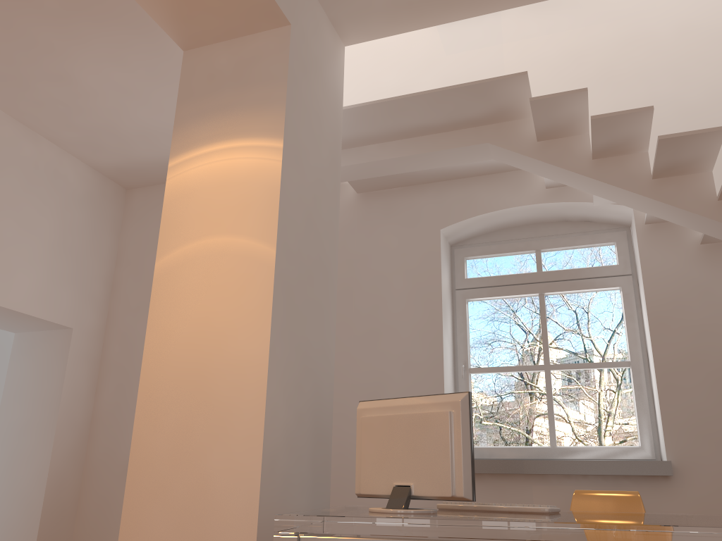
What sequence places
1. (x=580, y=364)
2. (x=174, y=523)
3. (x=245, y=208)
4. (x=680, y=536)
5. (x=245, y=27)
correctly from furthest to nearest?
(x=580, y=364), (x=245, y=27), (x=245, y=208), (x=174, y=523), (x=680, y=536)

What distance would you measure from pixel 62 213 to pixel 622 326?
506 centimetres

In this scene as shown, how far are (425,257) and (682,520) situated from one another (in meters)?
2.76

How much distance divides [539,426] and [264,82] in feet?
14.1

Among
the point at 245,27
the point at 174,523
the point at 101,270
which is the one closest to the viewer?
the point at 174,523

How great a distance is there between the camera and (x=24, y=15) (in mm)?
3642

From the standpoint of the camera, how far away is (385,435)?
94.2 inches

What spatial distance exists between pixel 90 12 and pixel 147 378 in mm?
2240

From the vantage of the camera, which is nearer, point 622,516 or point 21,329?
point 622,516

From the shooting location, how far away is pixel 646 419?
13.2ft

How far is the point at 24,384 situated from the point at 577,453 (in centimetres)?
423

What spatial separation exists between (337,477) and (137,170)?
312 cm

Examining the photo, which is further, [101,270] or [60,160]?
[101,270]

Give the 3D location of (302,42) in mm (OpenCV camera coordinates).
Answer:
(-302, -1170, 3206)

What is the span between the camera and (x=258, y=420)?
2.48 meters

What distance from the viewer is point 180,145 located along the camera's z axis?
310 cm

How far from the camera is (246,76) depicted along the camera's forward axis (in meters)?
3.09

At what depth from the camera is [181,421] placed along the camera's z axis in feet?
8.53

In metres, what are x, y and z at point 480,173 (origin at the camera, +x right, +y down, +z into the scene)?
(0.87, -0.71, 4.57)

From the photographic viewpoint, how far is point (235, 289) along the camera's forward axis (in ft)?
8.91

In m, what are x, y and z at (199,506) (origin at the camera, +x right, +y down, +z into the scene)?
(-0.64, 0.93, 2.45)

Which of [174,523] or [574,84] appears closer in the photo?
[174,523]

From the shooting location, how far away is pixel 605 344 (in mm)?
5931
